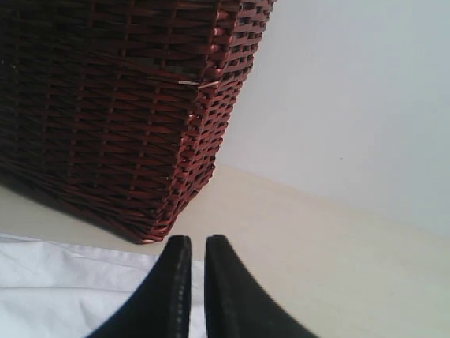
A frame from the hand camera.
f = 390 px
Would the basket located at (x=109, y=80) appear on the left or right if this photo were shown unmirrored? left
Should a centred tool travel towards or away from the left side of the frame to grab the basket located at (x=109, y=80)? towards
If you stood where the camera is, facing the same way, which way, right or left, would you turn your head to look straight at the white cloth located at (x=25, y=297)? left
